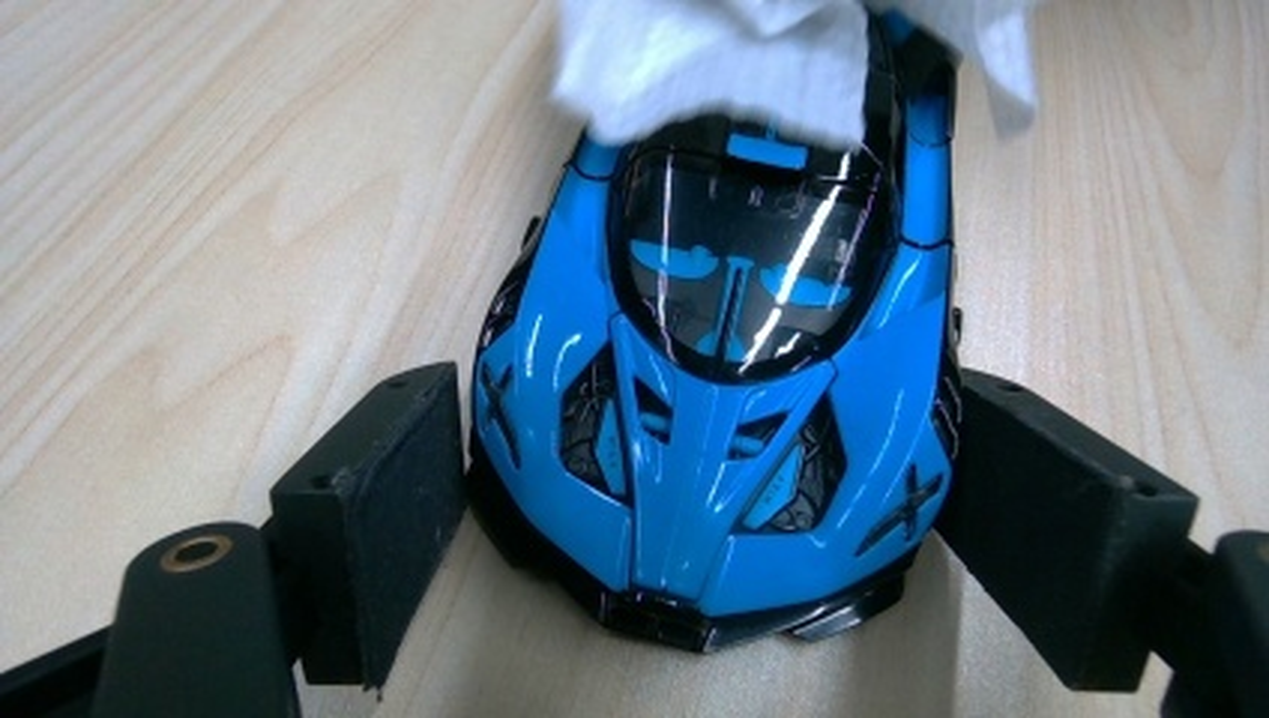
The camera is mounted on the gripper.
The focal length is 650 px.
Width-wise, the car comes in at 0.062 meters.
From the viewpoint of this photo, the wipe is 0.089 meters away.
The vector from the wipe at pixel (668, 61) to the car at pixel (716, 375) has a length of 0.044 meters.
